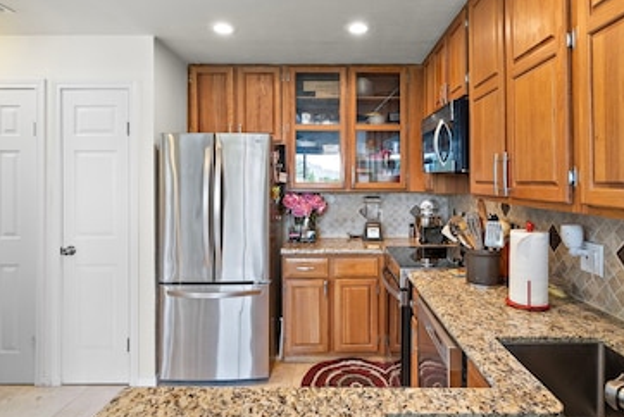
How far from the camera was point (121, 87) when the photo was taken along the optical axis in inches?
120

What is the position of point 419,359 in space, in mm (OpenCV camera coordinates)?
(536, 722, 2116)

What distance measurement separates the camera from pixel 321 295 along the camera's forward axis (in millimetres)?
3408

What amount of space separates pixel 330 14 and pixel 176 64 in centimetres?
148

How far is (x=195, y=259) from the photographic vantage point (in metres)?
3.11

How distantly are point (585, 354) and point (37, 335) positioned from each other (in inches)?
131

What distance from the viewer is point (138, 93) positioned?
3.04 m

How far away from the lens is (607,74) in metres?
1.06

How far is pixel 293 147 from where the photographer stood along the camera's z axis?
3654 mm

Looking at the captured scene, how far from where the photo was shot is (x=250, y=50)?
3.25m

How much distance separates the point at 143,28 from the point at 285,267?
6.42 ft

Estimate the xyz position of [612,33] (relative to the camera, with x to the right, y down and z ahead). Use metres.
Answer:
(0.80, -0.46, 1.03)

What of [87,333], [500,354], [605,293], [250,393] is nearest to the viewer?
[250,393]

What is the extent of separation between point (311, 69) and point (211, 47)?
2.76 ft

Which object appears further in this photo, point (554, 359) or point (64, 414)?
point (64, 414)

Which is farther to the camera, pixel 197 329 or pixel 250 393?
pixel 197 329

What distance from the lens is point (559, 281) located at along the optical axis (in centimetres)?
192

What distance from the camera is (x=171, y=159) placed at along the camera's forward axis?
3064 millimetres

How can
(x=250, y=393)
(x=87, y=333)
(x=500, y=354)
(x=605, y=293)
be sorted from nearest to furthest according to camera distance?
1. (x=250, y=393)
2. (x=500, y=354)
3. (x=605, y=293)
4. (x=87, y=333)

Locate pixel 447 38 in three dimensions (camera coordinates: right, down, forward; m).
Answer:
(0.91, -1.13, 2.69)

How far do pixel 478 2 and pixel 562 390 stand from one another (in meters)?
1.77

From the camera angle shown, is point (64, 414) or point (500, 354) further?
point (64, 414)

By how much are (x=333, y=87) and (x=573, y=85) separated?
254 centimetres
